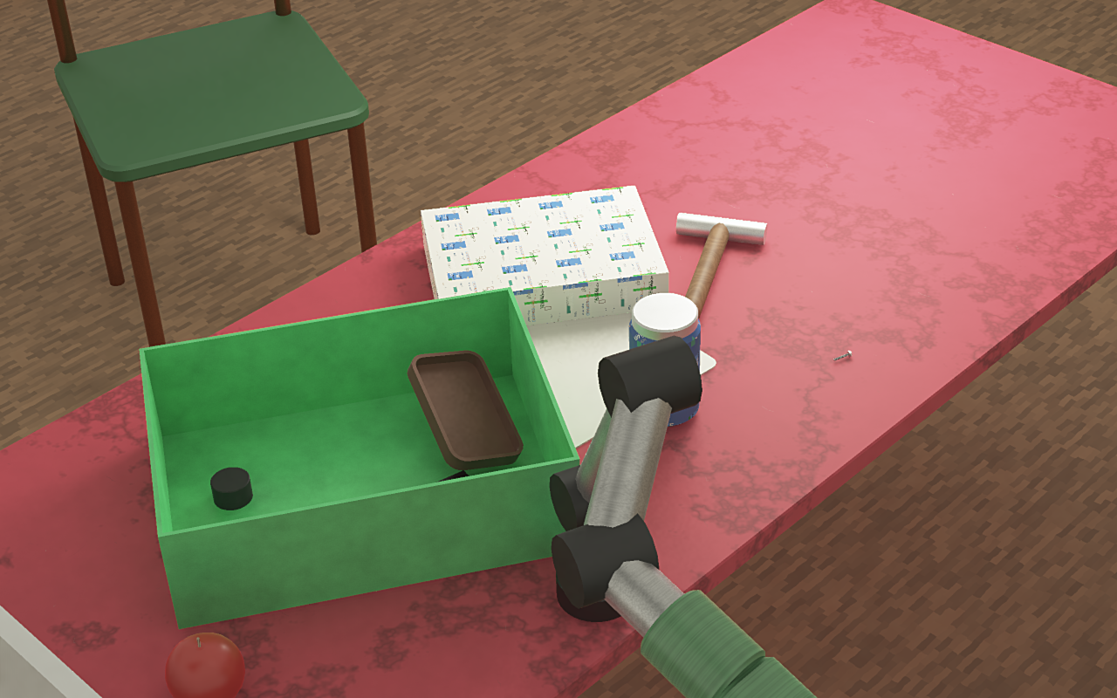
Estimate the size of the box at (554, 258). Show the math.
Actual size ≈ 27.3 cm
Edges: (429, 273), (658, 246)
Size in the image = √((658 − 429)² + (273 − 246)²) = 231 px
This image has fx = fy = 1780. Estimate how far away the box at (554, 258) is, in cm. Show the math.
Depth = focal length × actual size / size in the image = 1780 × 27.3 / 231 = 210.4 cm
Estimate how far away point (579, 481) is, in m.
1.608
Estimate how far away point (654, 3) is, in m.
4.158
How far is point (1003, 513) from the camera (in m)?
2.727
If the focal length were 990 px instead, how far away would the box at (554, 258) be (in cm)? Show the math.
Depth = focal length × actual size / size in the image = 990 × 27.3 / 231 = 117.0 cm
